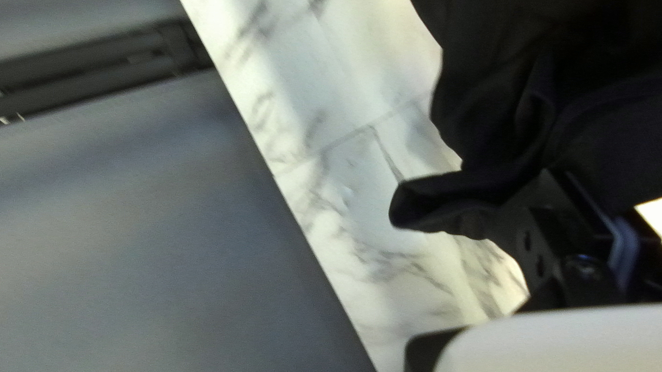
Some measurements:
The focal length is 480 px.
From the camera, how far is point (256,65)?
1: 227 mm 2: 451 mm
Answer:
2
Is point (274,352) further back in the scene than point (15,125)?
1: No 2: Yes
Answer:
2
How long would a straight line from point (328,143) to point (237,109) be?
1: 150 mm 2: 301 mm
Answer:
1
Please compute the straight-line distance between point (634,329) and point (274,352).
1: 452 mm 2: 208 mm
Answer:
1
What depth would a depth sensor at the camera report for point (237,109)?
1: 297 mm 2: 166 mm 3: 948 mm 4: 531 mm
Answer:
4
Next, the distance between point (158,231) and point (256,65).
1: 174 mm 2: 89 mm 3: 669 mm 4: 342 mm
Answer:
1
